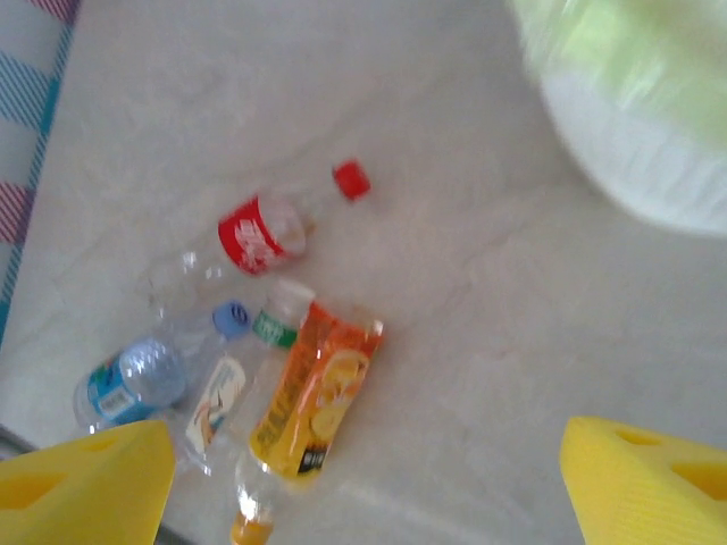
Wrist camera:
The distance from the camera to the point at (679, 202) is 235 mm.
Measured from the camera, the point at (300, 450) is 318 mm away.
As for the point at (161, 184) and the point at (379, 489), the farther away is the point at (161, 184).
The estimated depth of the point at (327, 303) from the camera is 385 mm.
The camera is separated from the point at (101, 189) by 557 mm.
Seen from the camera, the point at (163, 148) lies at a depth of 513 mm.
